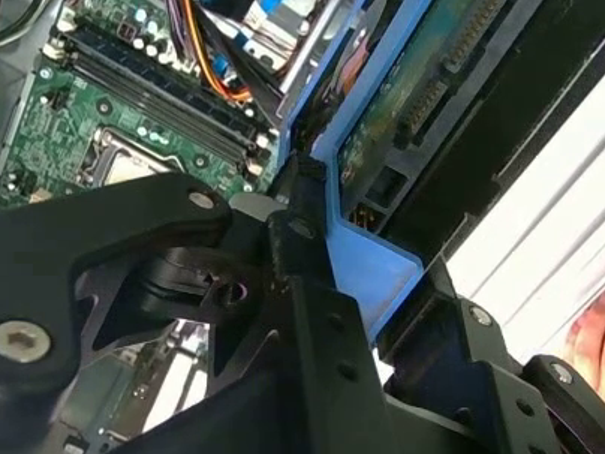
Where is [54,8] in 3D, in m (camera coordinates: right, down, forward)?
(-0.163, -0.144, 0.397)

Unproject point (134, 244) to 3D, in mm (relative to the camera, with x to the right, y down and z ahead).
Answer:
(-27, 3, 95)

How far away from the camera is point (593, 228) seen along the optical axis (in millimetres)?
446

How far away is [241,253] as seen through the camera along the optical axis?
0.388ft

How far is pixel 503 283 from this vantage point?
0.478 m

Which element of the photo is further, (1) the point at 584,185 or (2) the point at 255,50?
(1) the point at 584,185

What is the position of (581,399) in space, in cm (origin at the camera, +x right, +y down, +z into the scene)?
(5.3, 3.3, 11.0)

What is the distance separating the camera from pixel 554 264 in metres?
0.465

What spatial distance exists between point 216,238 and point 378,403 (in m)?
0.048

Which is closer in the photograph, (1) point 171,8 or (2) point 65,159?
(1) point 171,8

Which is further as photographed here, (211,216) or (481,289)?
(481,289)

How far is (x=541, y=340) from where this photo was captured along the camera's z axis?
0.501 meters

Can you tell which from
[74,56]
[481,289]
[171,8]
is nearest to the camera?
[171,8]

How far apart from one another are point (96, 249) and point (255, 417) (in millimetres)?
34

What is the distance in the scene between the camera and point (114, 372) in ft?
1.487

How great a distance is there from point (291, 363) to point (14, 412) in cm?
3.5

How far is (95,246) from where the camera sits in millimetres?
89

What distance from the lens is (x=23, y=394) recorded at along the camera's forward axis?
65mm

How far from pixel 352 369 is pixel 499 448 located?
25mm

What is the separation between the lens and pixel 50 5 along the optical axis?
0.397 meters

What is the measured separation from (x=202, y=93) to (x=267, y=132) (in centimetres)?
5.0

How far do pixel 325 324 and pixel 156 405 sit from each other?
39.9cm

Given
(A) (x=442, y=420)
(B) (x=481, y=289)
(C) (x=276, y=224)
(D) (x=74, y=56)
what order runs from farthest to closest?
1. (B) (x=481, y=289)
2. (D) (x=74, y=56)
3. (C) (x=276, y=224)
4. (A) (x=442, y=420)
